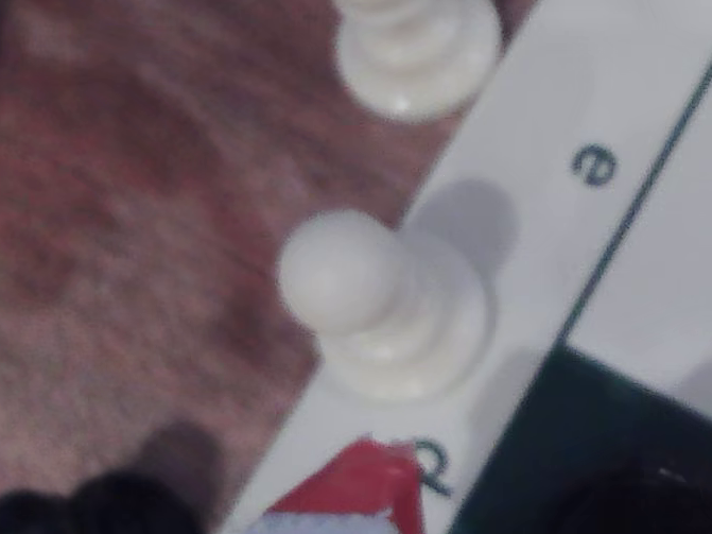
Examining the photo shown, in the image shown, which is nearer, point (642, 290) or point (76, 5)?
point (642, 290)

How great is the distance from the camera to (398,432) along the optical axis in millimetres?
138

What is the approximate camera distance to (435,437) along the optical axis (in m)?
0.14

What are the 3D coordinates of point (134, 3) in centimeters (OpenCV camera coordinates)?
(-2.9, -3.3, 16.0)

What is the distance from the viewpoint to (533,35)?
14.5 centimetres

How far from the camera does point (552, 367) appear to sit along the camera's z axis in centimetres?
13.6

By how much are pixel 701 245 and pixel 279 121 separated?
0.164 ft

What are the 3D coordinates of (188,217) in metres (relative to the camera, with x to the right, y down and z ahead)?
(-0.020, -0.006, 0.151)

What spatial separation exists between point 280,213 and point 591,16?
4.1cm

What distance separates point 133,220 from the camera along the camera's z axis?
0.15 m

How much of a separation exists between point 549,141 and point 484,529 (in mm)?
42

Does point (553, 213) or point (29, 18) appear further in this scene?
point (29, 18)

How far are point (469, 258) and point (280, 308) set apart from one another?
0.072ft

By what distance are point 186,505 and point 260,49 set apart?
5.4cm

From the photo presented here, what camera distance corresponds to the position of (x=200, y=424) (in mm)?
145

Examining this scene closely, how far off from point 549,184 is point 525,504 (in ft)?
0.11

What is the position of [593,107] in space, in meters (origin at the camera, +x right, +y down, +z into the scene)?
(0.026, -0.017, 0.141)

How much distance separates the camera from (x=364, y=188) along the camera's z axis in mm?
146

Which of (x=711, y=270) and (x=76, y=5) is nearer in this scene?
(x=711, y=270)

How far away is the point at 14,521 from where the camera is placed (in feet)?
0.38

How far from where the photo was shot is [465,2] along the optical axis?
14.1 centimetres
